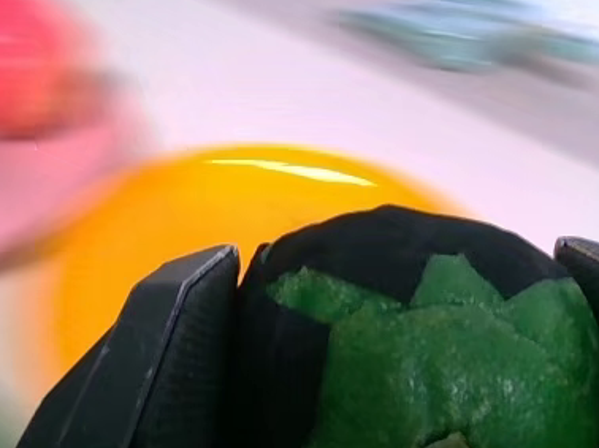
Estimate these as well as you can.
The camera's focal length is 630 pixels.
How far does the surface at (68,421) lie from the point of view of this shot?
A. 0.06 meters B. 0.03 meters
A

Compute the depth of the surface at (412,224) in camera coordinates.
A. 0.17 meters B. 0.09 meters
B

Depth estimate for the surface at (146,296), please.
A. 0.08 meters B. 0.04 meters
A

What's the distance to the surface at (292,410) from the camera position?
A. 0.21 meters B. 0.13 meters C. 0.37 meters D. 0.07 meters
D

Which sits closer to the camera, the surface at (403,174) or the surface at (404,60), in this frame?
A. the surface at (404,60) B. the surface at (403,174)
B

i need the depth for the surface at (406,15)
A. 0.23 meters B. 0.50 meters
B

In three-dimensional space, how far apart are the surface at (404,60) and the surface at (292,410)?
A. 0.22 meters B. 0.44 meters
B

